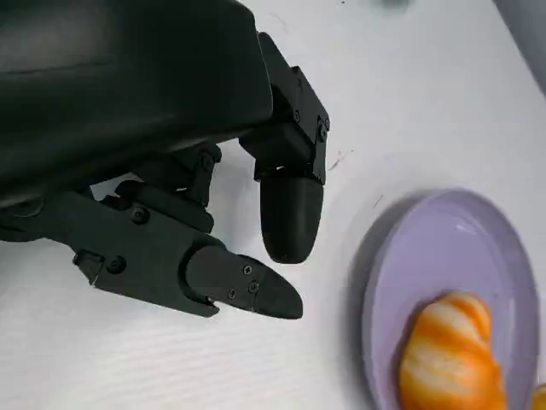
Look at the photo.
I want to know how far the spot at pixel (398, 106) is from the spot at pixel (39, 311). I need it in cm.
25.9cm.
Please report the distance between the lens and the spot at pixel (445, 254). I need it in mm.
264mm.
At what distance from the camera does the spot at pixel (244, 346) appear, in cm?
18.7cm.
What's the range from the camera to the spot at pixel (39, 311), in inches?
5.8in.
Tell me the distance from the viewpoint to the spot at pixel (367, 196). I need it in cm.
23.6cm.
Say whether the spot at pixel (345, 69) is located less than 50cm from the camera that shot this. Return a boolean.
True
